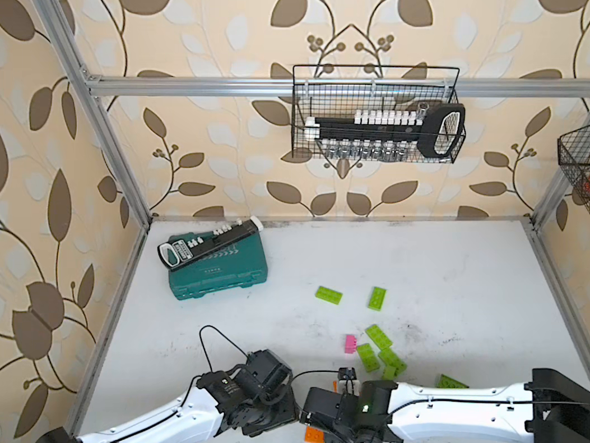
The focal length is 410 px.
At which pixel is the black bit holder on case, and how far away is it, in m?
(171, 252), 1.071 m
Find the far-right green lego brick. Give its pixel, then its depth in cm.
(376, 300), 104.7 cm
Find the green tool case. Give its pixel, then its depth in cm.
(229, 255), 107.9 cm
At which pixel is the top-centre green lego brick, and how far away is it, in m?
(375, 333), 0.993 m
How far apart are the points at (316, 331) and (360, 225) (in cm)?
37.8
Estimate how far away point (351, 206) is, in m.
1.233
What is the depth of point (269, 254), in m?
1.167
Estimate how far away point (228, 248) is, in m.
1.092
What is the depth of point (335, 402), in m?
0.624
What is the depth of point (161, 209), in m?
1.244
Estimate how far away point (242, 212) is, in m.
1.244
